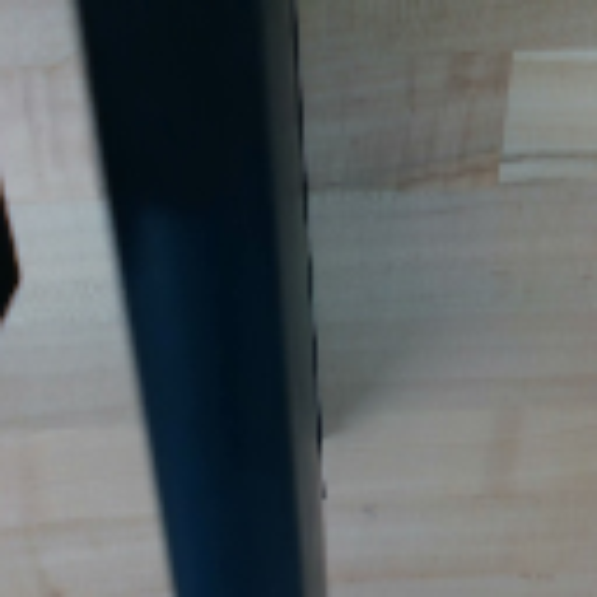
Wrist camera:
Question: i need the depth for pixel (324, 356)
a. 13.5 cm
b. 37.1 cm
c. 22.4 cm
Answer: c

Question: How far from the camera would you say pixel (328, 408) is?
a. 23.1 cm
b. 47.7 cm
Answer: a

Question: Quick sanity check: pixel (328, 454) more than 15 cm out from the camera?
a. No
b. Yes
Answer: b

